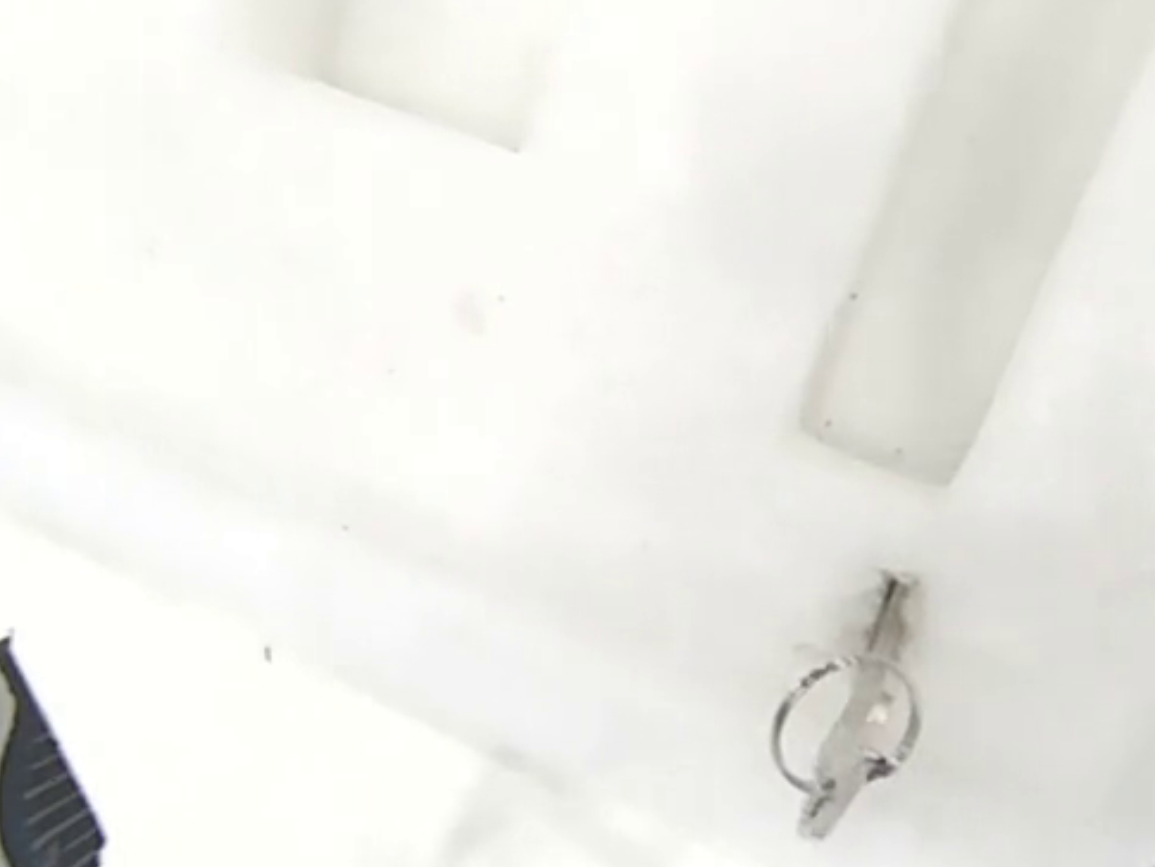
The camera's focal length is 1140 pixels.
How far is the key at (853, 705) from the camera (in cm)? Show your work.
Actual size ≈ 1.8 cm
Edges: (810, 669), (910, 753)
Apparent size = √((910 - 810)² + (753 - 669)²) = 131 px
Distance = focal length · actual size / apparent size = 1140 · 1.8 / 131 = 15.7 cm
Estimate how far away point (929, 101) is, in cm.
13.6
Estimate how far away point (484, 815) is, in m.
0.22
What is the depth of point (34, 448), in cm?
18.0
